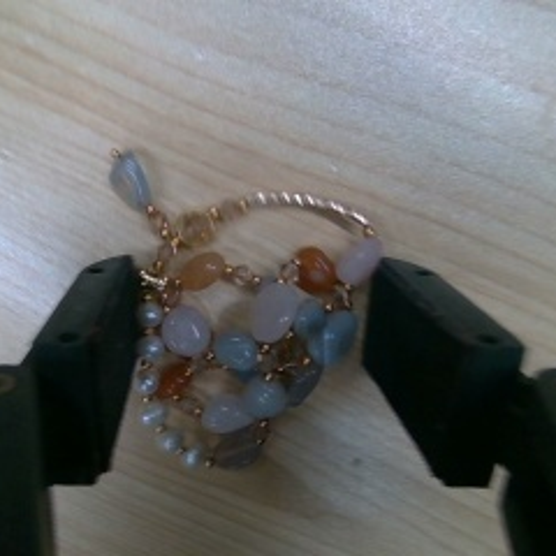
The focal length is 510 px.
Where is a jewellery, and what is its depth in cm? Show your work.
Position in the image: (223, 378)
Edges: (186, 464), (248, 195)
Size in pixels = sqrt((248 - 186)^2 + (464 - 195)^2) = 276 px
True size: about 6.0 cm
Distance from the camera = focal length * true size / size in pixels = 510 * 6.0 / 276 = 11.1 cm
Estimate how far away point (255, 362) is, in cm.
10.4
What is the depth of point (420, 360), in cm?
7.6
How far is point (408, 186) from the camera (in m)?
0.102
